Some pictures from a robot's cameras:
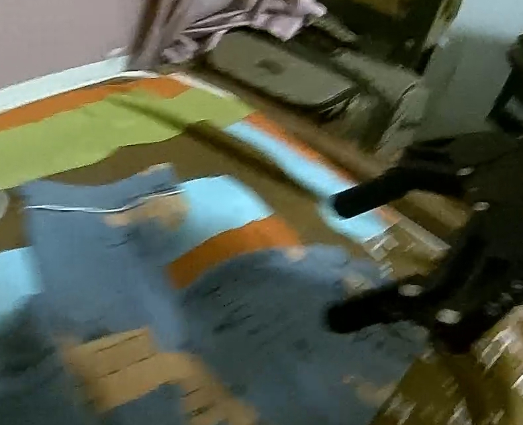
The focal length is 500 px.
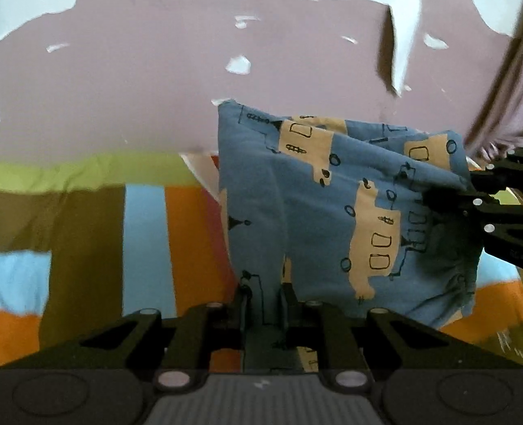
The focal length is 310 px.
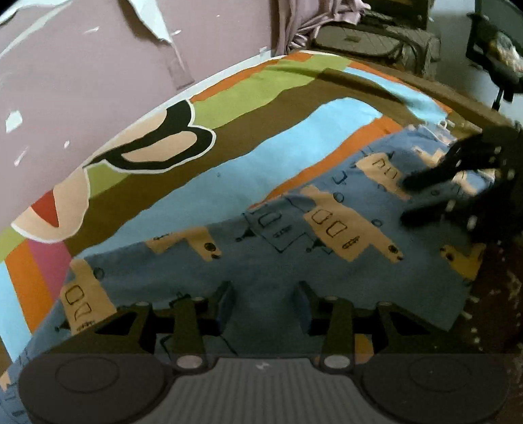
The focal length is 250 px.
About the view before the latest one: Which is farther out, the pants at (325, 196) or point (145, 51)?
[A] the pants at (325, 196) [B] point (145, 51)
B
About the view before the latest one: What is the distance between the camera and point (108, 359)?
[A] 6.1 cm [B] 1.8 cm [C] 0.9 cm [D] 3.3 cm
A
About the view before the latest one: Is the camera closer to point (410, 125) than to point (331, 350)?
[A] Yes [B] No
B
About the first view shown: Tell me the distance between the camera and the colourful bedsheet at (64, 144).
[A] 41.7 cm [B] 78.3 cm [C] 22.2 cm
A
